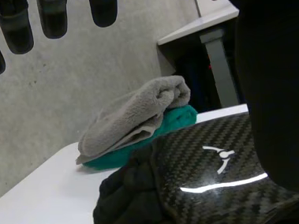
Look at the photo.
Input: depth from camera for the spot at (53, 85)
Measure in cm. Reply in plain English.
Output: The camera is 94.0 centimeters from the spot at (53, 85).
Input: depth from camera for the grey towel located at (136, 115)
Measure in cm. Reply in plain English.
Output: The camera is 52.9 centimeters from the grey towel located at (136, 115).
Input: depth from camera for the spot at (35, 209)
Measure in cm. Reply in plain English.
Output: The camera is 54.5 centimeters from the spot at (35, 209).
